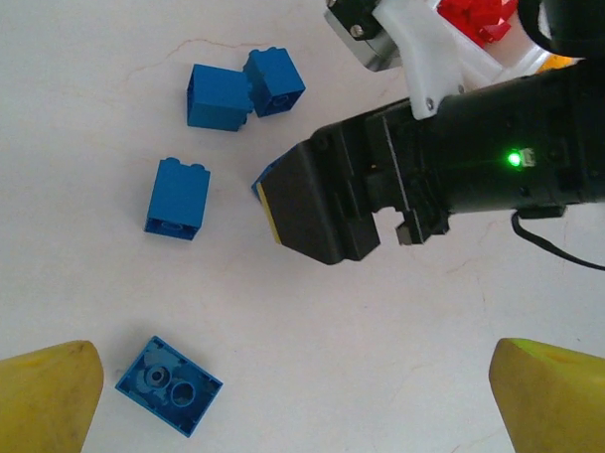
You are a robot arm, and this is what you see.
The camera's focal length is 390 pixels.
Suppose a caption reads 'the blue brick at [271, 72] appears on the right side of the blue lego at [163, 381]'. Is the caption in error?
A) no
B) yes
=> A) no
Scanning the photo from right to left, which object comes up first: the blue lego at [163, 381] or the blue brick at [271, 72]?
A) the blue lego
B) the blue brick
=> B) the blue brick
